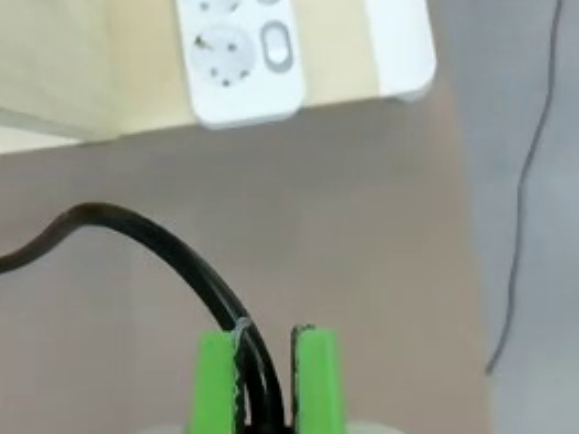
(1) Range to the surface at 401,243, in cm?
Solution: approx. 56.7 centimeters
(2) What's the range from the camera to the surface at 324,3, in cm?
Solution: approx. 50.5 centimeters
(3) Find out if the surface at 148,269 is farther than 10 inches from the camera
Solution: yes
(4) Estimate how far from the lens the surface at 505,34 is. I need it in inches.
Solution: approx. 58.3 inches
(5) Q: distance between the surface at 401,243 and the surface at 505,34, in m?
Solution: approx. 1.042 meters
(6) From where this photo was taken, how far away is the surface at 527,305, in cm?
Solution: approx. 151.1 centimeters
